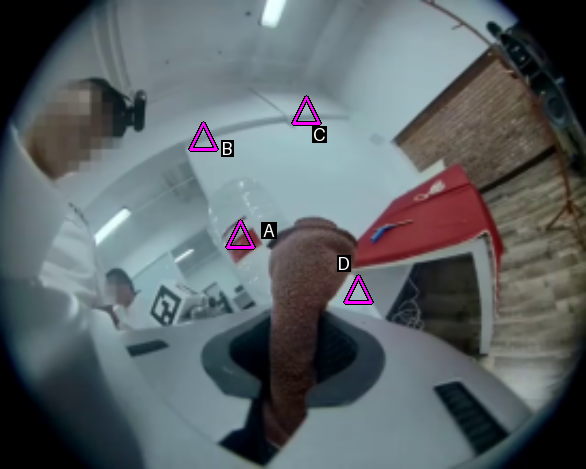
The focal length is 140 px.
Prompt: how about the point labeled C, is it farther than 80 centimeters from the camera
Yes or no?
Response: Yes

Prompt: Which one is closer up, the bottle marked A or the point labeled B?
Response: The bottle marked A

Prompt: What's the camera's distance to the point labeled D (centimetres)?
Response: 38.6 centimeters

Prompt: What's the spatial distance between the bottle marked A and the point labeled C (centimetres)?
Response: 180.6 centimeters

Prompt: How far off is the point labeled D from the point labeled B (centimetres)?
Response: 142.2 centimeters

